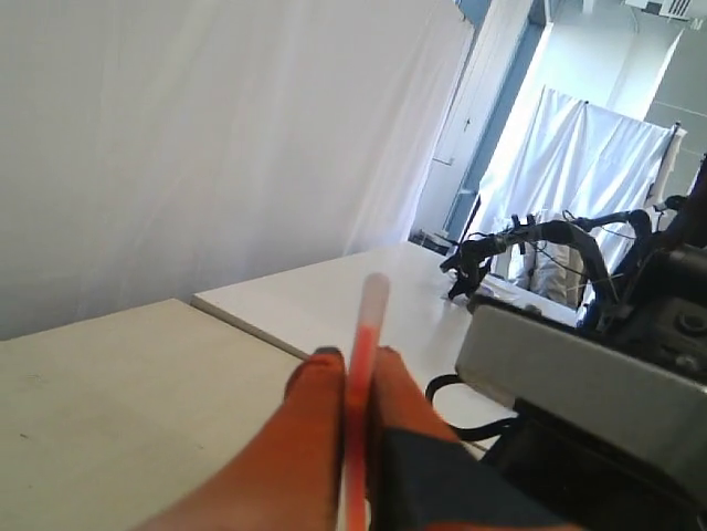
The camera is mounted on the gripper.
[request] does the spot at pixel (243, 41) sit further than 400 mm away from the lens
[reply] yep
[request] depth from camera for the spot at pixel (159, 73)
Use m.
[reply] Approximately 0.923 m.
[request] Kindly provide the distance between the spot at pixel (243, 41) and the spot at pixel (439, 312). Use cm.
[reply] I get 87.3 cm.
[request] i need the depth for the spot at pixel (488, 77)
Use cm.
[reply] Depth: 490.6 cm.
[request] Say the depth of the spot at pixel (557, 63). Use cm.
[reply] The spot at pixel (557, 63) sits about 530.3 cm away.
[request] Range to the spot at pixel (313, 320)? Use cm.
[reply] Looks like 114.5 cm.
